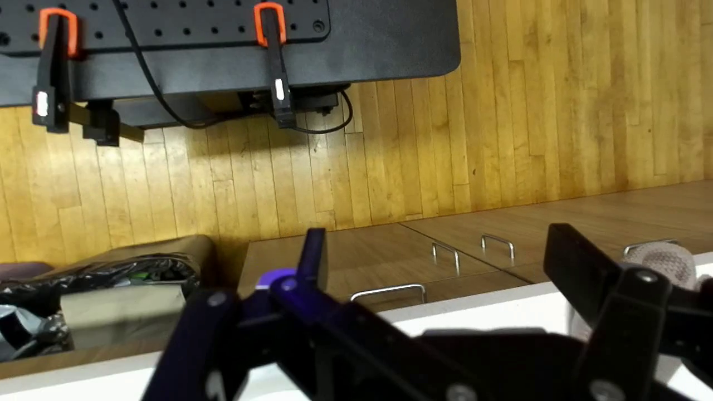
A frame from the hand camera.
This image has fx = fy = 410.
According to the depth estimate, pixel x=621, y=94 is 54.6 inches from the camera.
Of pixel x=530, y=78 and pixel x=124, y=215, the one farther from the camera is pixel x=530, y=78.
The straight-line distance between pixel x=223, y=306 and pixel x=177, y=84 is 12.6 inches.
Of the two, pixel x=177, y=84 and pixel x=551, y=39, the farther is pixel x=551, y=39.
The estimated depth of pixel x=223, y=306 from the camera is 4.1 inches.
